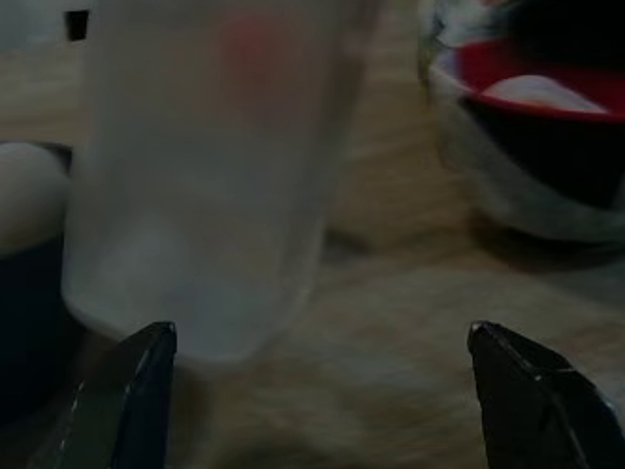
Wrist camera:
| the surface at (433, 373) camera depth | 24 centimetres. |
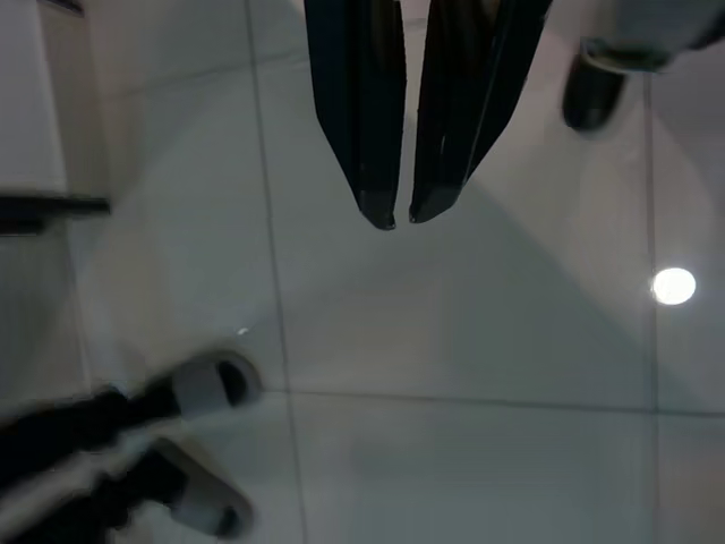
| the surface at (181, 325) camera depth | 89 centimetres. |
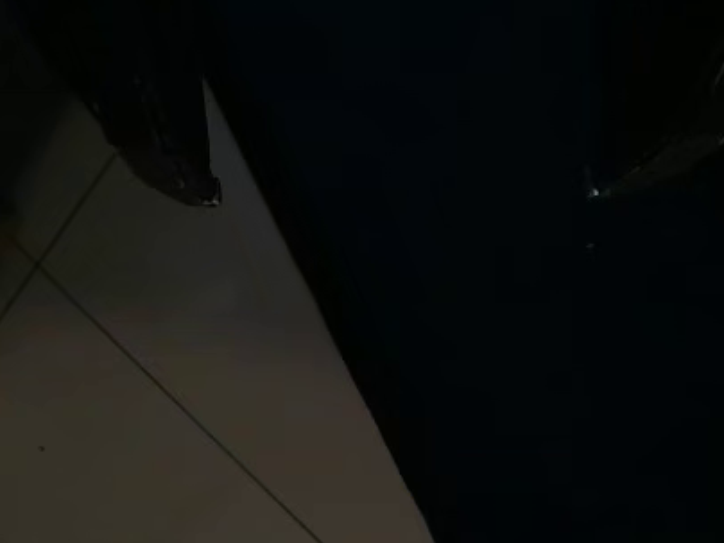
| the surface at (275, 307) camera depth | 76 centimetres. |
